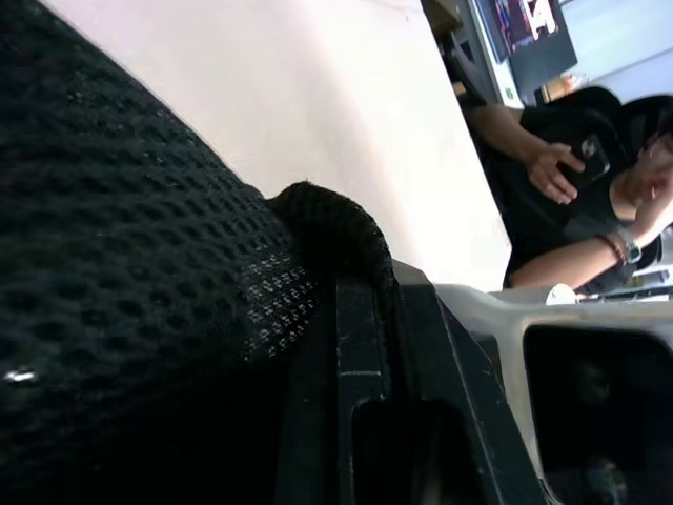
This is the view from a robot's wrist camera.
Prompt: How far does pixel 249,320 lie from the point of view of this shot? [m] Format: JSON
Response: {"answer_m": 0.070}

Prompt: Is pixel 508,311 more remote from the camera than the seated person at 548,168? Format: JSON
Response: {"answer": false}

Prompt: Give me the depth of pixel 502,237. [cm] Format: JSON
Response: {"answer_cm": 64.7}

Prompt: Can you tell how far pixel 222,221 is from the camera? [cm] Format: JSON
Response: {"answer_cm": 7.5}

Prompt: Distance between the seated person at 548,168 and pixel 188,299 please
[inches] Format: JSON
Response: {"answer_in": 35.4}

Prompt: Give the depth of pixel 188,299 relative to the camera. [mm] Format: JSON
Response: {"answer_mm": 63}

